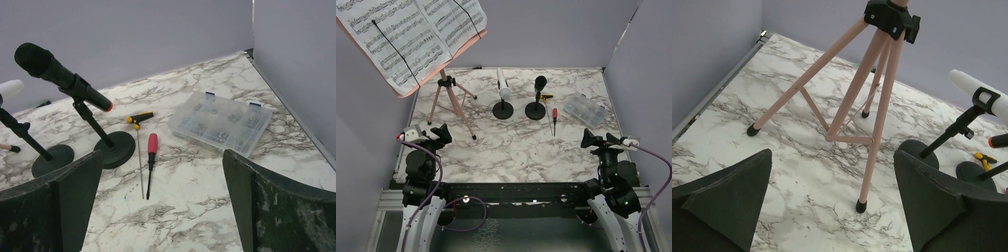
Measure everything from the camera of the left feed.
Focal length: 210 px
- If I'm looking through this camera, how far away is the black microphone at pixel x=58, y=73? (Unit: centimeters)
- In this image, the depth of the black microphone at pixel x=58, y=73 is roughly 35 cm.
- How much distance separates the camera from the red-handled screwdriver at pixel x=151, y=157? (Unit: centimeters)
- The depth of the red-handled screwdriver at pixel x=151, y=157 is 47 cm.
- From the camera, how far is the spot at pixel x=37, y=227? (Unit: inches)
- The camera sees the spot at pixel x=37, y=227 at a depth of 3 in.
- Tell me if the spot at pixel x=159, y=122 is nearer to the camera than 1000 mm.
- Yes
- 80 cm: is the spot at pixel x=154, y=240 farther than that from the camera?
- No
